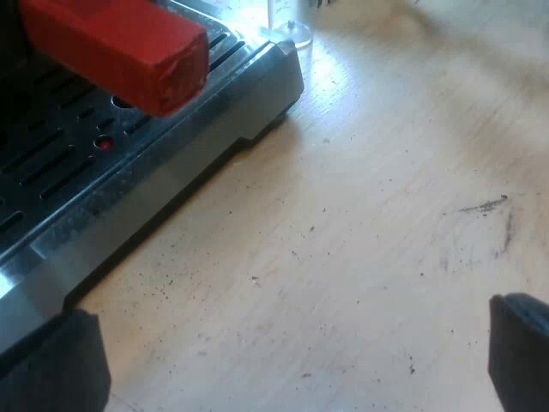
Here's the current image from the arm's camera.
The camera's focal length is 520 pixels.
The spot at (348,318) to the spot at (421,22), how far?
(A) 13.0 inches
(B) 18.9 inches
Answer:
A
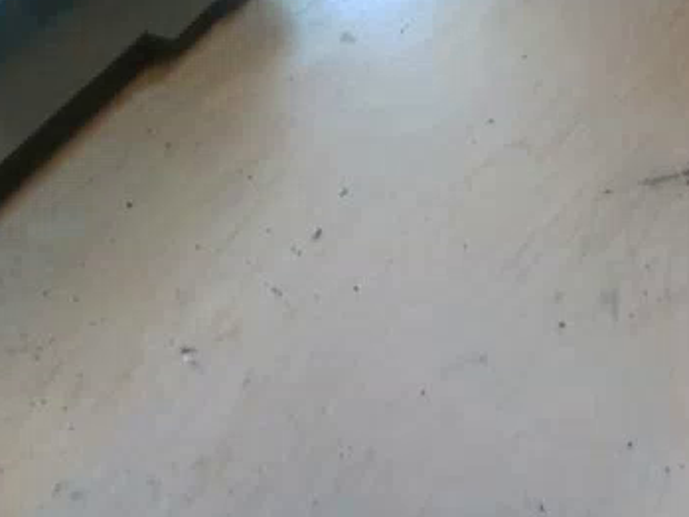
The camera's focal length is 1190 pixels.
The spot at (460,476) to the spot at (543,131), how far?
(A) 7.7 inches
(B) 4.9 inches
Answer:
B
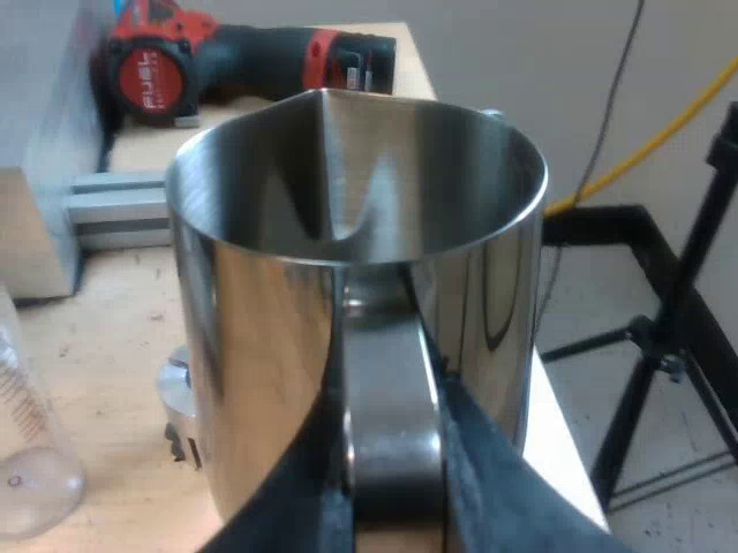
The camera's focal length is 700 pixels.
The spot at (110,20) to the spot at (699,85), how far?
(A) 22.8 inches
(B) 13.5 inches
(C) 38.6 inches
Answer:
C
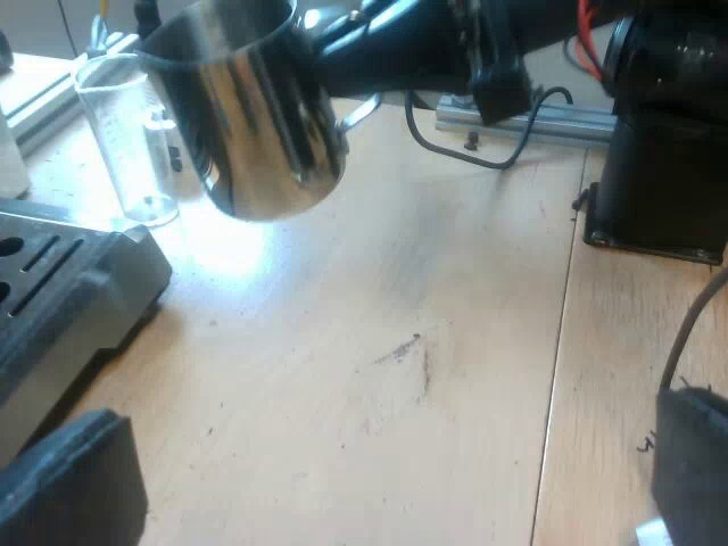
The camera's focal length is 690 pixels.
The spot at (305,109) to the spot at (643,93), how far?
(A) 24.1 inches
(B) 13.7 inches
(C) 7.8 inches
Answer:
C
